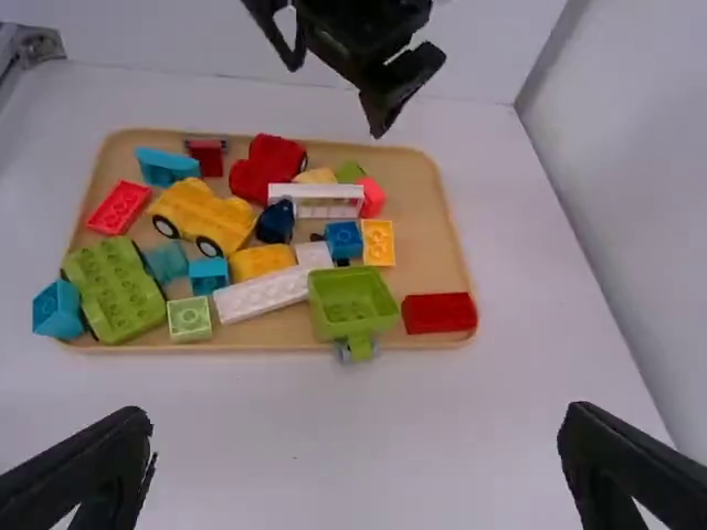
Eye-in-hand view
Depth to pixel [10, 337], please. Answer in a sentence.
Pixel [10, 337] has a depth from the camera of 345 millimeters.
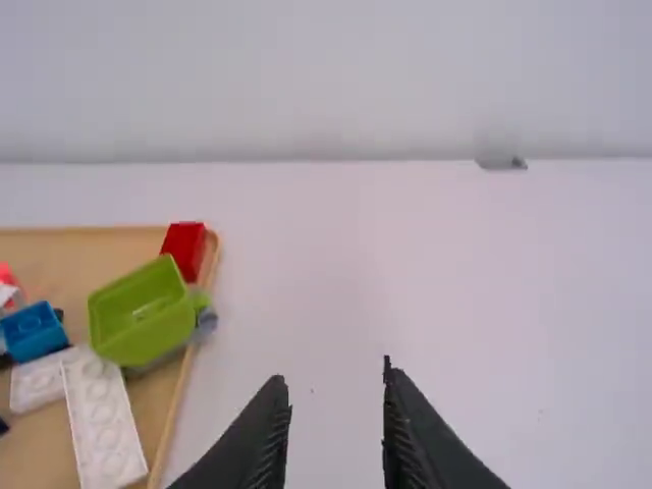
Depth to pixel [134, 194], please. Answer in a sentence.
Pixel [134, 194] has a depth from the camera of 472 millimeters.
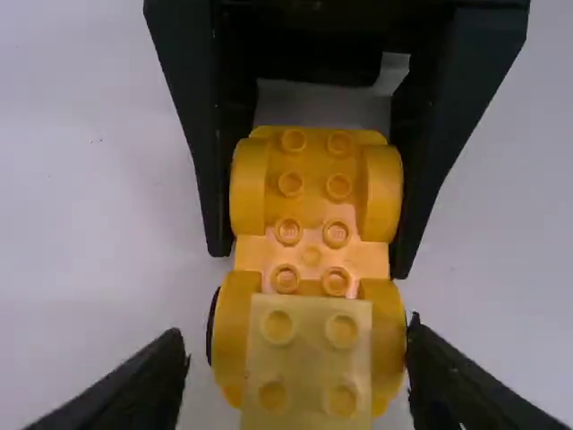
Depth to pixel [232, 376], please. Answer in a sentence.
Pixel [232, 376] has a depth from the camera of 100 millimeters.
